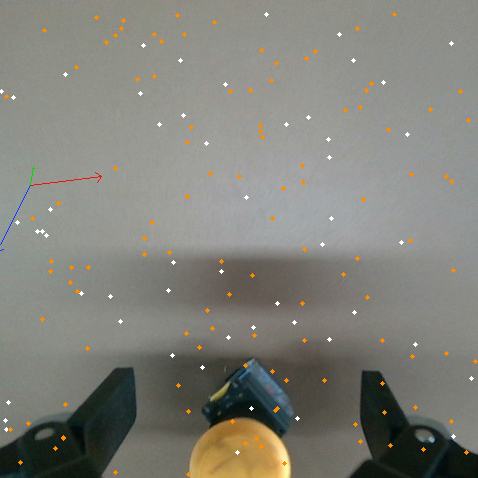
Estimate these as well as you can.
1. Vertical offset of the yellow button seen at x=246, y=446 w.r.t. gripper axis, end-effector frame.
1.3 centimeters down
